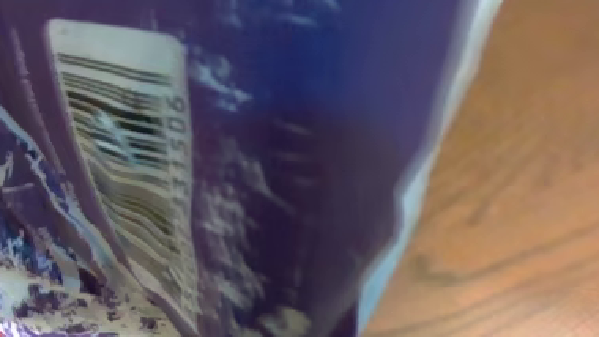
Q1. Find the real distance, not the image one, between point (456, 148) and point (506, 268). (in meters)
A1. 0.105

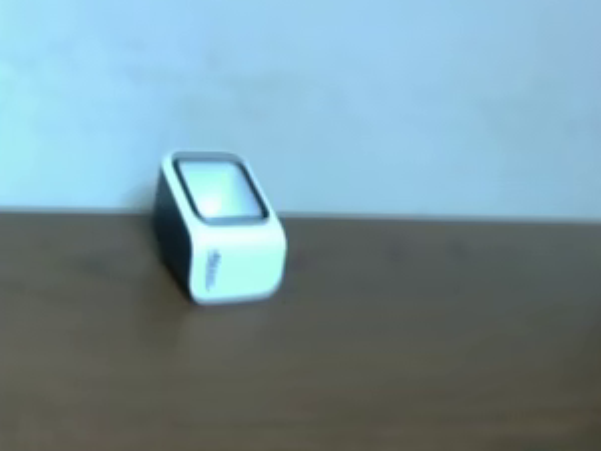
Q2. Find the real distance, not the image one, between point (278, 442) and the scanner @ (218, 226). (in meters)
A2. 0.176

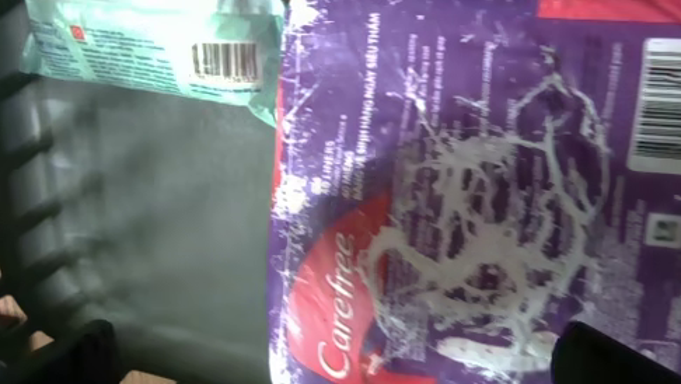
Q3. Find the real distance, not the image one, between the mint-green pack @ (135, 30) and point (523, 192). (in meters)
A3. 0.139

